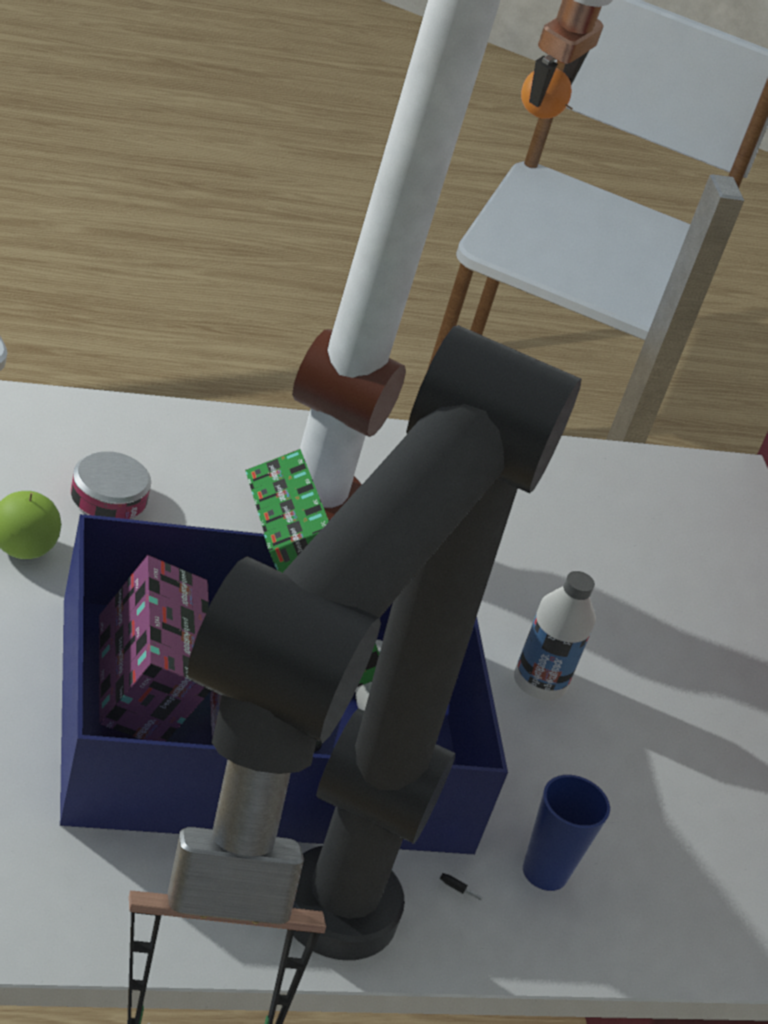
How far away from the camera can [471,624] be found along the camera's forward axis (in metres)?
1.534

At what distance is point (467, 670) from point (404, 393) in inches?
82.18

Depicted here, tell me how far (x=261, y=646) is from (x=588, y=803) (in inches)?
30.65

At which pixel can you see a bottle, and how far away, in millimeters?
(557, 639), 2085 millimeters

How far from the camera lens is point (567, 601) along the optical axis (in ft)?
6.800

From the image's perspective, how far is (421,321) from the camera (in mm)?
4289

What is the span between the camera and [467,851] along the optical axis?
1.949 m

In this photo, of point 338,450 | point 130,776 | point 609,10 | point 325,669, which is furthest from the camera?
point 609,10

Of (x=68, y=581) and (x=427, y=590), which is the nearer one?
(x=427, y=590)

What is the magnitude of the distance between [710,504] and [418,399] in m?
1.195

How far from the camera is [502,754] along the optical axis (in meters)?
1.894

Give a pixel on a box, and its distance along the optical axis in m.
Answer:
(151, 651), 1.894 m

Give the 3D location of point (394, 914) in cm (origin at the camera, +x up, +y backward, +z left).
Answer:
(-36.5, -183.0, -1.0)

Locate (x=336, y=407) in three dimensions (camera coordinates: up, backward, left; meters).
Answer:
(0.111, -2.139, 0.050)

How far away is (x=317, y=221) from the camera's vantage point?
449.1 cm

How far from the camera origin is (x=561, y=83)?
2.386m

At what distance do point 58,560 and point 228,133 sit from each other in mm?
2725

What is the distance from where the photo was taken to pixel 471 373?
1335 millimetres

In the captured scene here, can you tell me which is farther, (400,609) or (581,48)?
(581,48)
